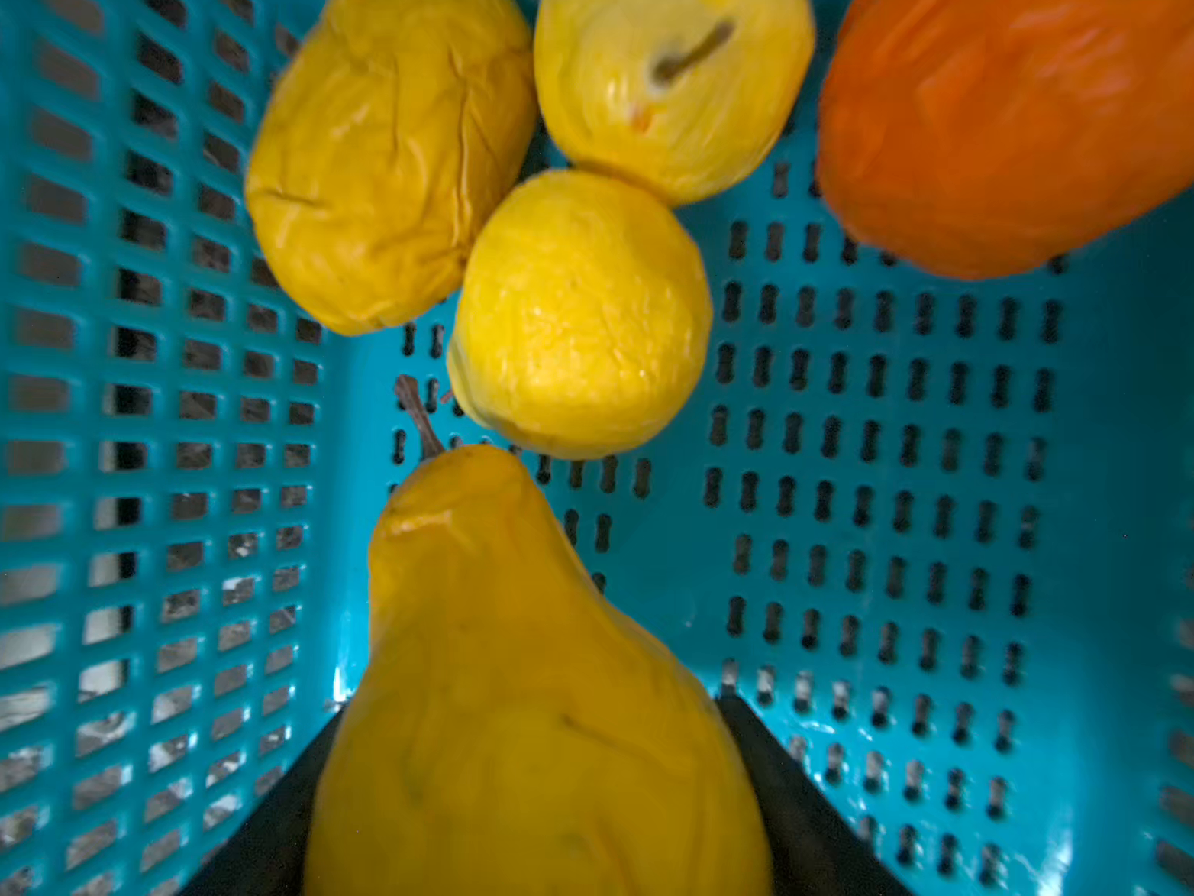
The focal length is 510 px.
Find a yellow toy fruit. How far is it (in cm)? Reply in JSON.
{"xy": [669, 63], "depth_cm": 8.2}
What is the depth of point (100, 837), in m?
0.108
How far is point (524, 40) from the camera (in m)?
0.113
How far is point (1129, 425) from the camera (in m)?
0.115
